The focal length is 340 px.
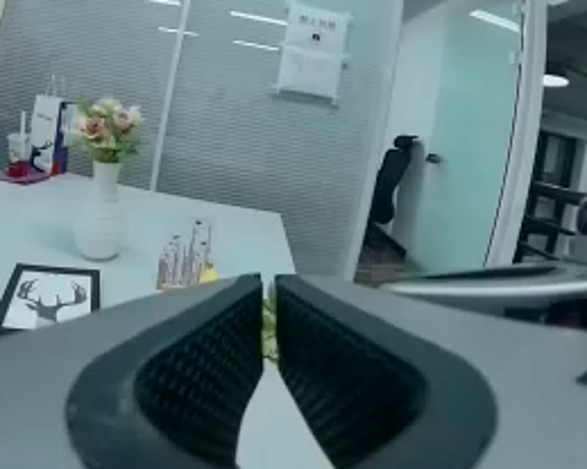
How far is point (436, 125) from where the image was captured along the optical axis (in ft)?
8.469

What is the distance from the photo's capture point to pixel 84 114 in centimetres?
56.1

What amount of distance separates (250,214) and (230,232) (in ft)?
0.728

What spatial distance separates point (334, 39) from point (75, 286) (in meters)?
1.586

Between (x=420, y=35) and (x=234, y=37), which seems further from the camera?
(x=420, y=35)

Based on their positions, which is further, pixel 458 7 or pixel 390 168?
pixel 390 168

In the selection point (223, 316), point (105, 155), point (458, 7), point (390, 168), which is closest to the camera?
point (223, 316)

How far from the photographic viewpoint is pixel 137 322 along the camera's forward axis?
85 millimetres

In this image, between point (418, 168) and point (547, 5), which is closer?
point (547, 5)

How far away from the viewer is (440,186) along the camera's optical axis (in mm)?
2575

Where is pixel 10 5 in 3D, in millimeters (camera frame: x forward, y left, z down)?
(1235, 1617, -1139)

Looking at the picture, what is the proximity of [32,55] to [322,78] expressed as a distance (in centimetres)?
160.8

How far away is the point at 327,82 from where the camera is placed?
161.5 cm

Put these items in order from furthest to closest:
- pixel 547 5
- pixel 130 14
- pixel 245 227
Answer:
pixel 547 5
pixel 130 14
pixel 245 227

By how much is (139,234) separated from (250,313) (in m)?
0.815

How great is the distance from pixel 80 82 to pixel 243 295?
188.0 cm

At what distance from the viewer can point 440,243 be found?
2.572 metres

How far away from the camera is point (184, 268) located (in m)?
0.650

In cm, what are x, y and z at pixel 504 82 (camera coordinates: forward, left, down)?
(189.2, -140.0, -87.6)

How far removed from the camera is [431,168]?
2.668 m

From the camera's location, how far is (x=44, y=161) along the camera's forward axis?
3.385ft

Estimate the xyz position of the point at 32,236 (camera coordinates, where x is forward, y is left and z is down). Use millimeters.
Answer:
(656, 561, 44)

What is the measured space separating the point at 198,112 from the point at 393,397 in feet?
5.587
